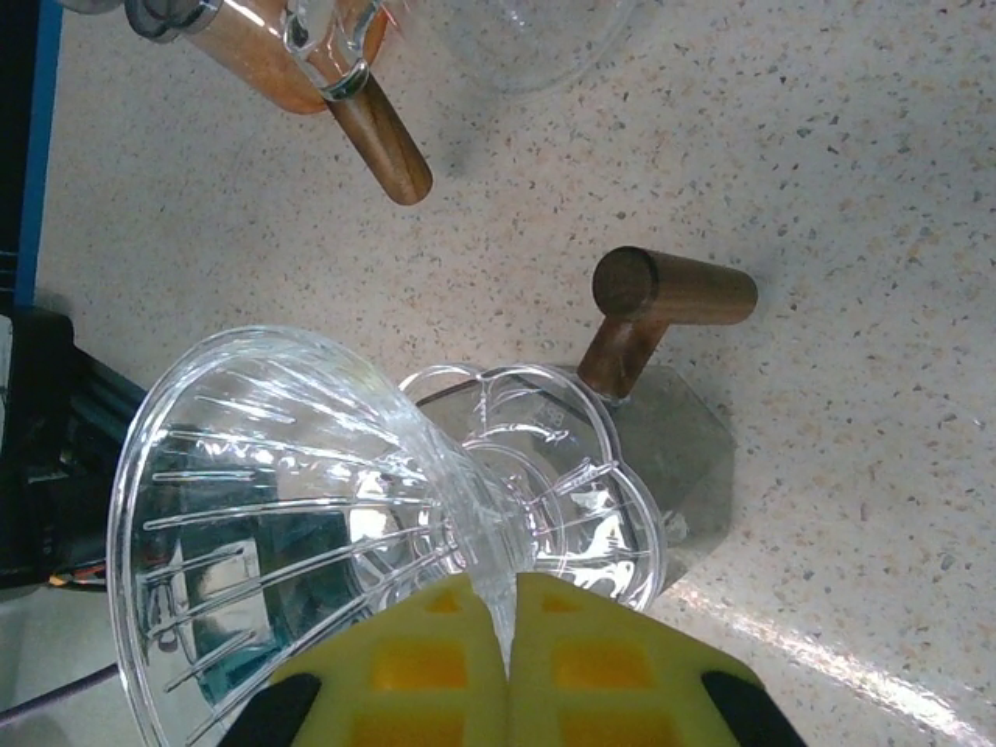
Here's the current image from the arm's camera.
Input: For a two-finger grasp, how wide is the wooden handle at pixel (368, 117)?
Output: Close to 2.0 centimetres.
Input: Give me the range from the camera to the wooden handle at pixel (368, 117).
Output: The wooden handle at pixel (368, 117) sits about 22.4 centimetres away.
